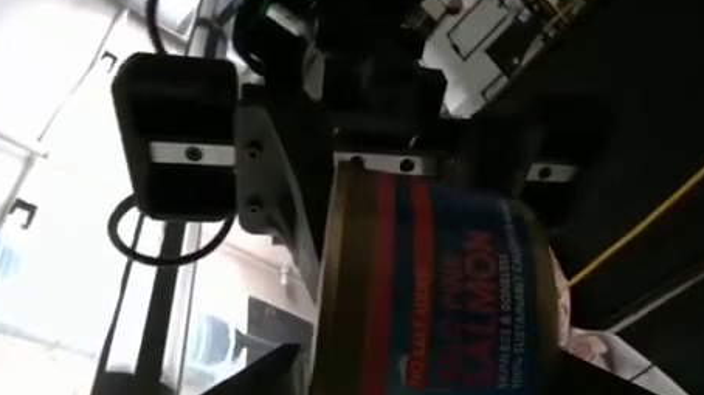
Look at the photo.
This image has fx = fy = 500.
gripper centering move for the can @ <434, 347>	0.000 m to the right, then 0.012 m up
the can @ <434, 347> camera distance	0.091 m
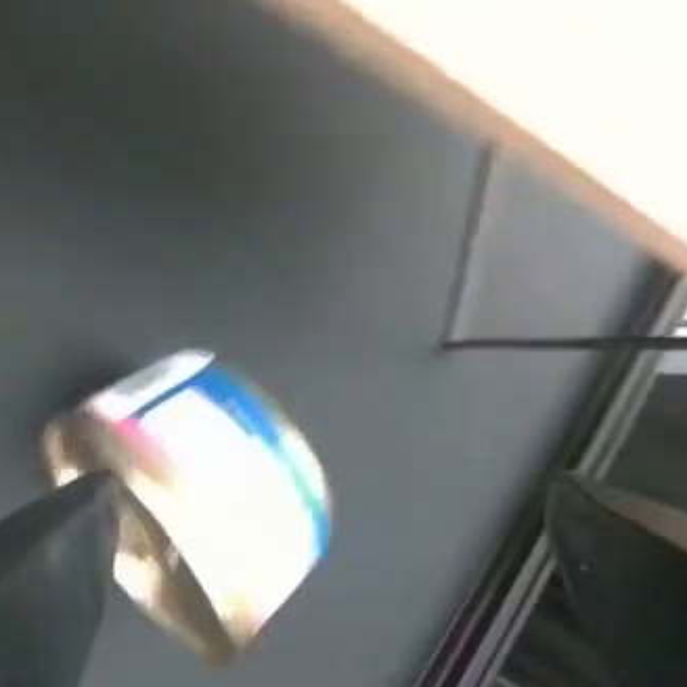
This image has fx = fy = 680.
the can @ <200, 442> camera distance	0.174 m
